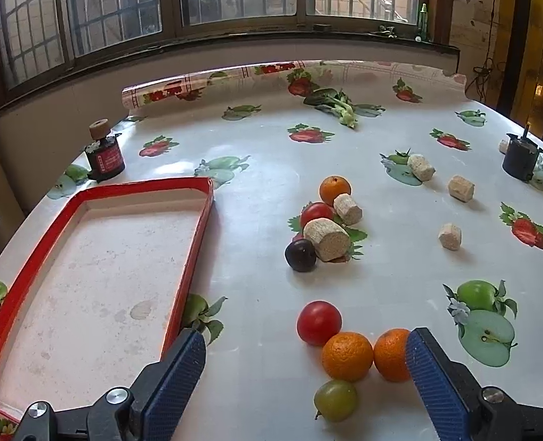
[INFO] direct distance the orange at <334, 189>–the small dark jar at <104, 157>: 0.357 m
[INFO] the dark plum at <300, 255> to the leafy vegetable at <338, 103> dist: 0.421 m
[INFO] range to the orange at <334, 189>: 0.333 m
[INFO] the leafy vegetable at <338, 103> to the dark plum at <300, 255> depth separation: 0.311 m
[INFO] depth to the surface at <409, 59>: 1.253 m
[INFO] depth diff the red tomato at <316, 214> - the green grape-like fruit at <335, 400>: 0.141 m
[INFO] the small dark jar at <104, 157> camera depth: 0.437 m
